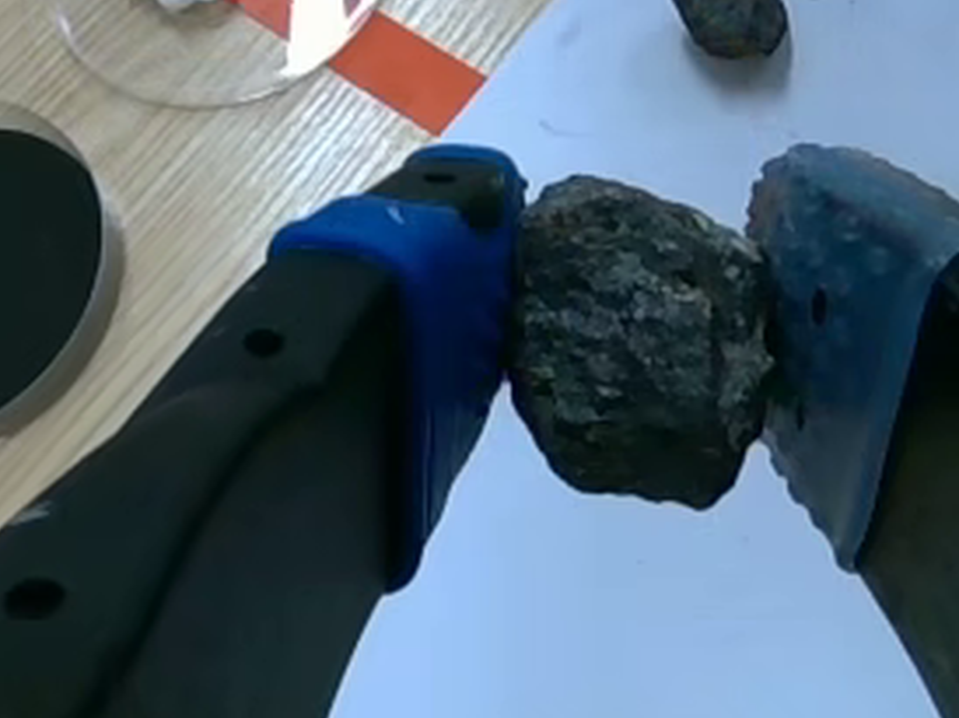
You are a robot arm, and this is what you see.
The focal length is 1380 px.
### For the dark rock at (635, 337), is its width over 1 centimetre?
yes

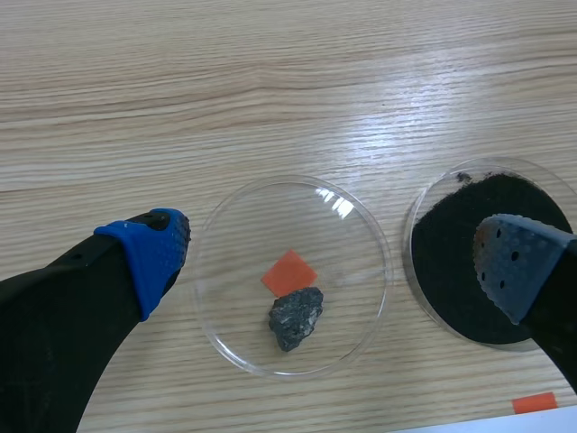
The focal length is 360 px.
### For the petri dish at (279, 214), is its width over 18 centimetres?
no

